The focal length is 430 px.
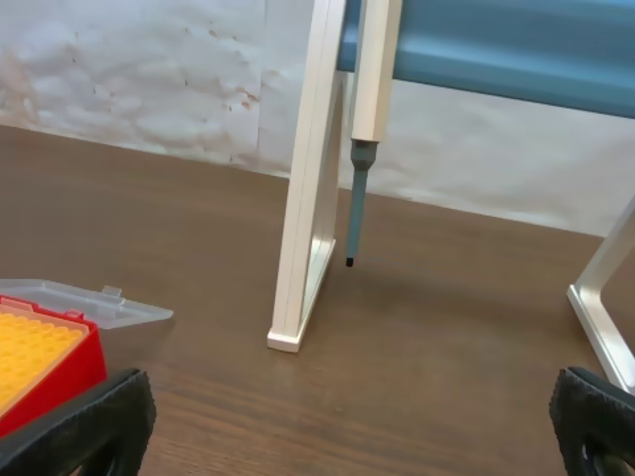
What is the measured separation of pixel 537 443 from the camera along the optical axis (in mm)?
289

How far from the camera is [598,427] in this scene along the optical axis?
0.08 metres

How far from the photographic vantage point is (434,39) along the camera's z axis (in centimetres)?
27.5

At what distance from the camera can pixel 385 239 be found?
1.699 ft

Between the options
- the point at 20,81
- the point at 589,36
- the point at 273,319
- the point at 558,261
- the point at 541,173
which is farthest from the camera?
the point at 20,81

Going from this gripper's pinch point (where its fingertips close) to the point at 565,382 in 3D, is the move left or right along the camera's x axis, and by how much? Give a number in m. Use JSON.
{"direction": "right", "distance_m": 0.045}

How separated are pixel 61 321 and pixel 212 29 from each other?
0.46 m

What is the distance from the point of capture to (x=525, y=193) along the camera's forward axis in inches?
23.05

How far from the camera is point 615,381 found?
331mm

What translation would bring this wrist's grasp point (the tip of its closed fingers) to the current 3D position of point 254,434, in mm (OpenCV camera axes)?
(-48, 96, 185)

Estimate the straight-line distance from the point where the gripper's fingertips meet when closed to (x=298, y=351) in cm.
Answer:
25.9

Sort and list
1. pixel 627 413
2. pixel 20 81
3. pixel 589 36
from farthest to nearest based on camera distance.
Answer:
1. pixel 20 81
2. pixel 589 36
3. pixel 627 413

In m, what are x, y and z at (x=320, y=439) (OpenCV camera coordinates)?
(0.003, 0.132, 0.283)

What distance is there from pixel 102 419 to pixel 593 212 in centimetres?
65.5

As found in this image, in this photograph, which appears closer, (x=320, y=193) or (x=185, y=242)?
(x=320, y=193)

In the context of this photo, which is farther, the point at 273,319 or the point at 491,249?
the point at 491,249

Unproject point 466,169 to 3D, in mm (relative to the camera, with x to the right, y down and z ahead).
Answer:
(209, -95, 592)

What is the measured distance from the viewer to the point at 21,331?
0.850 feet

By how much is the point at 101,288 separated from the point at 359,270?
24.3 cm

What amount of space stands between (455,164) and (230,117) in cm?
32.8

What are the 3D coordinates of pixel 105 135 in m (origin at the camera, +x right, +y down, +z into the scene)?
(-0.326, -0.159, 0.697)

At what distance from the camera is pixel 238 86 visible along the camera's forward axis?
615 millimetres

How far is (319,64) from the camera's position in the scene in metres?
0.29

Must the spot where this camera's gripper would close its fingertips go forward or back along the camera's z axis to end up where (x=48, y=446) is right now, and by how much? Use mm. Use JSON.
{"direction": "back", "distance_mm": 29}

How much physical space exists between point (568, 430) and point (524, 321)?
35.1cm

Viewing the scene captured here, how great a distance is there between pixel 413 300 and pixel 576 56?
247mm

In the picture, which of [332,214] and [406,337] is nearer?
[406,337]
